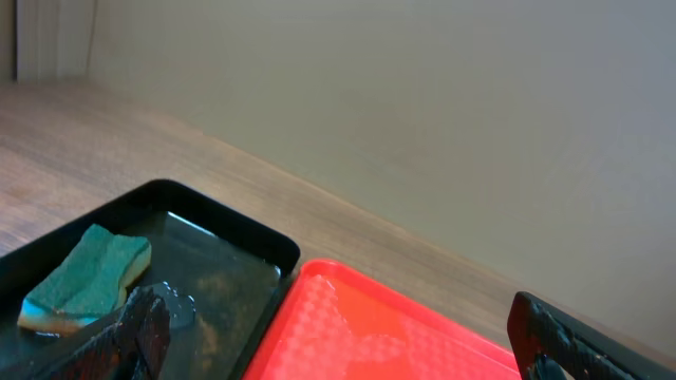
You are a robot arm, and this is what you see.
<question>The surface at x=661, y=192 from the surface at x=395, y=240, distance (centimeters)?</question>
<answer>about 43.8 centimetres</answer>
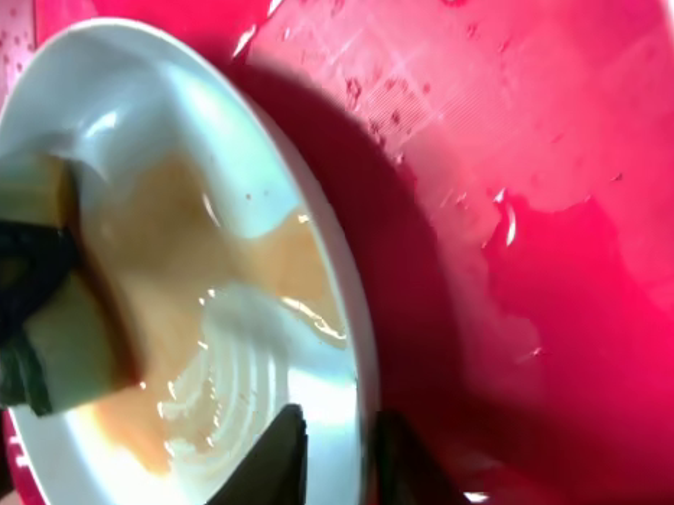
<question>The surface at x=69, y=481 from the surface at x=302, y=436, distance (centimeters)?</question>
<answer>about 14.5 centimetres</answer>
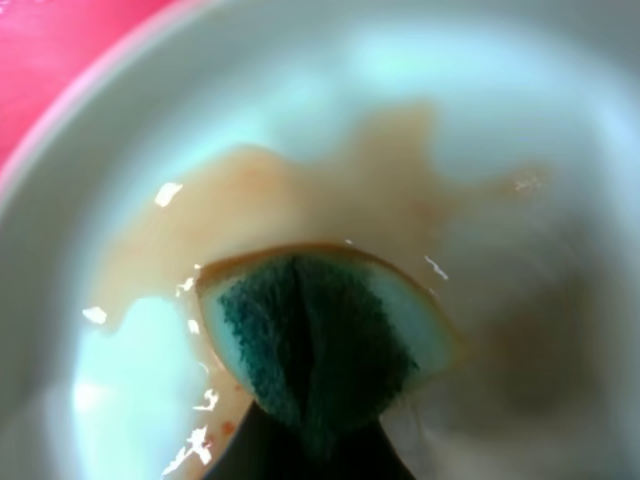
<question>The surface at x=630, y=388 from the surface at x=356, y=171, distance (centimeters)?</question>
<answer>about 8.6 centimetres</answer>
